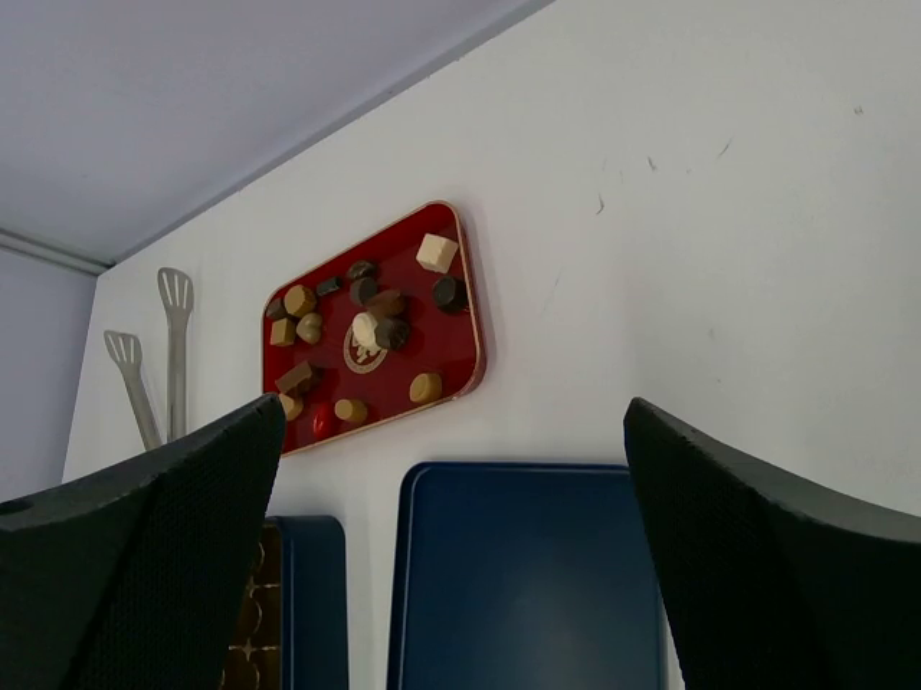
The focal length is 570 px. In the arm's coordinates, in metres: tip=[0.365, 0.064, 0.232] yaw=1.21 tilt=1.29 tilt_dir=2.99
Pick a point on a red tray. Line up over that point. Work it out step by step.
Red tray: at (442, 345)
Where the gripper would land: (682, 483)
Gap right in the image ≈ -0.166 m
Gap up in the image ≈ 0.114 m
Image right, in the arm's axes = (cos(yaw), sin(yaw)) = (cos(1.21), sin(1.21)) = (0.353, 0.936)
Image up, in the arm's axes = (-sin(yaw), cos(yaw)) = (-0.936, 0.353)
Move = gap right × image right + gap up × image up = -0.166 × (0.353, 0.936) + 0.114 × (-0.936, 0.353) = (-0.165, -0.115) m
Goal = tip + move = (0.365, 0.064) + (-0.165, -0.115) = (0.200, -0.051) m
Length of the move = √((-0.165)² + (-0.115)²) = 0.201 m
Lined up to begin with (within 0.02 m)? 0.201 ≥ 0.02, so no
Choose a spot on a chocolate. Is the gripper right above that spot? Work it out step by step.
Chocolate: at (449, 291)
Where the gripper would land: (682, 483)
Gap right in the image ≈ -0.147 m
Gap up in the image ≈ 0.149 m
Image right, in the arm's axes = (cos(yaw), sin(yaw)) = (cos(1.21), sin(1.21)) = (0.353, 0.936)
Image up, in the arm's axes = (-sin(yaw), cos(yaw)) = (-0.936, 0.353)
Move = gap right × image right + gap up × image up = -0.147 × (0.353, 0.936) + 0.149 × (-0.936, 0.353) = (-0.191, -0.085) m
Goal = tip + move = (0.365, 0.064) + (-0.191, -0.085) = (0.174, -0.021) m
Length of the move = √((-0.191)² + (-0.085)²) = 0.209 m
Lined up (within 0.02 m)? 0.209 ≥ 0.02, so no
